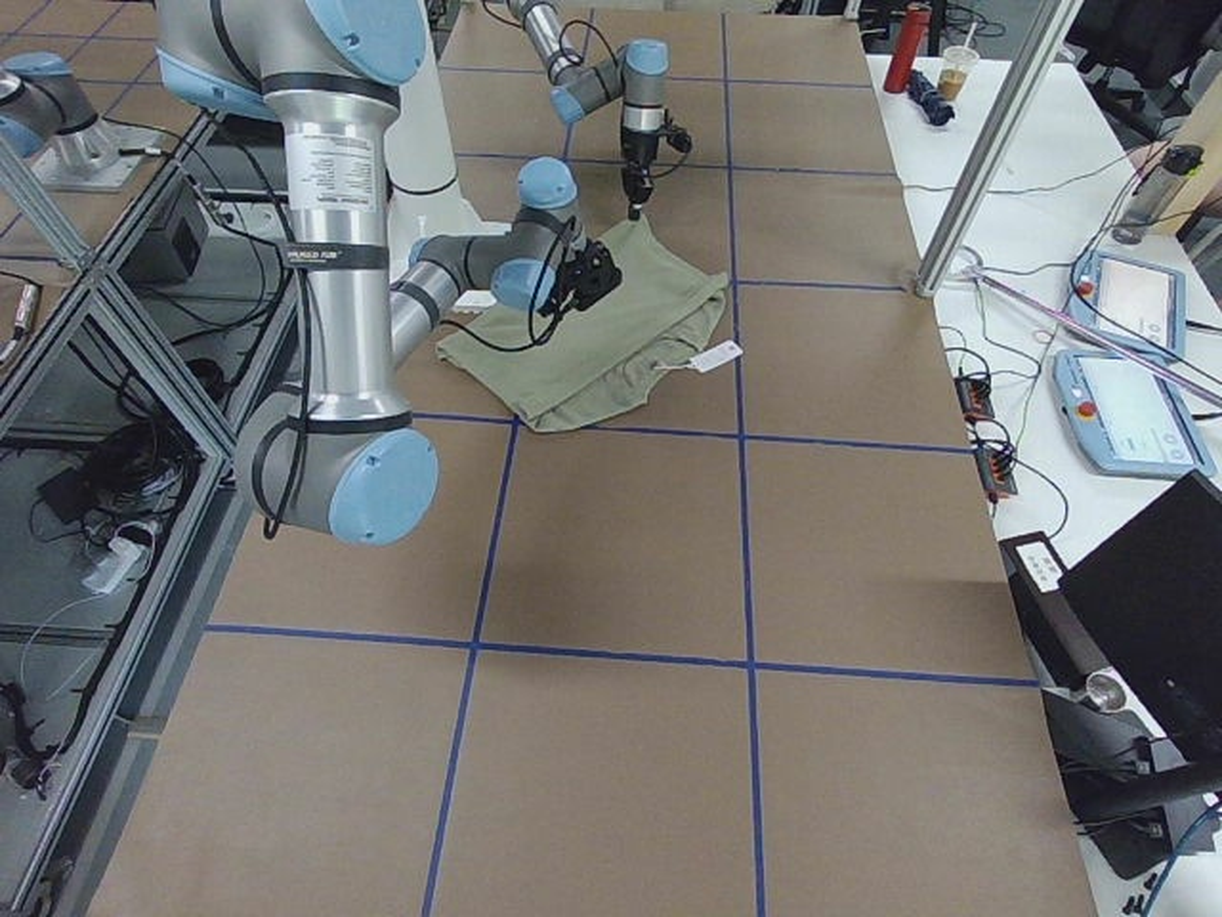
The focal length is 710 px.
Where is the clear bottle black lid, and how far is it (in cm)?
(1156, 186), 162.5 cm
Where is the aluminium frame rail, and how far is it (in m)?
(92, 266), 1.543 m
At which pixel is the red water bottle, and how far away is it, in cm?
(911, 35), 194.5 cm
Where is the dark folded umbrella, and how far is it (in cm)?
(921, 88), 203.8 cm
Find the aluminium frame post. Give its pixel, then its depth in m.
(1043, 42), 1.027 m
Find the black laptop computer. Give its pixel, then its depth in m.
(1154, 587), 0.860 m
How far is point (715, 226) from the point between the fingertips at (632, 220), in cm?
19.2
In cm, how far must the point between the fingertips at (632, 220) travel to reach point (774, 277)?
32.6
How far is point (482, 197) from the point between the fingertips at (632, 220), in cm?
37.4
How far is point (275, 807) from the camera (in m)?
0.90
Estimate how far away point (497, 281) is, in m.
0.91
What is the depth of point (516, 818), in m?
0.89
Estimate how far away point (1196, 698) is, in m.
0.85
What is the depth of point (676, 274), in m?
1.48
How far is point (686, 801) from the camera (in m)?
0.91
